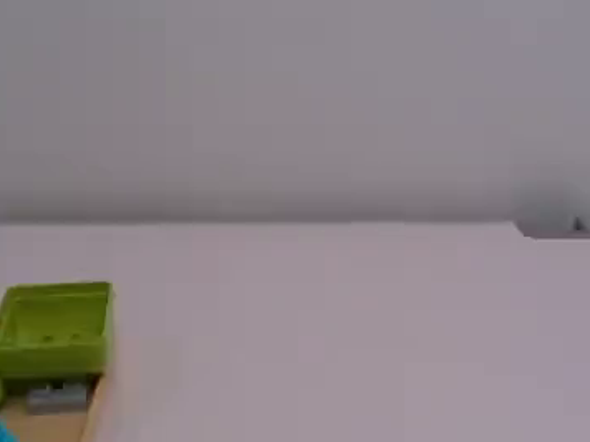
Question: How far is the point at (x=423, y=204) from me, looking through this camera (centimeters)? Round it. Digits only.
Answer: 60

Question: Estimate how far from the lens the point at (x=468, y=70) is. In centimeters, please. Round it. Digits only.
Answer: 55

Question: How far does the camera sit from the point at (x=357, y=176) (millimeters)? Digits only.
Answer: 588

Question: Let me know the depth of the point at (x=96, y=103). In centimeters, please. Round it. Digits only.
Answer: 54

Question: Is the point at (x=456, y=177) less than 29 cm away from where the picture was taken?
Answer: No

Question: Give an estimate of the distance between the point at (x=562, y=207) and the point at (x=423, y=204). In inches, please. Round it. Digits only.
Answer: 5

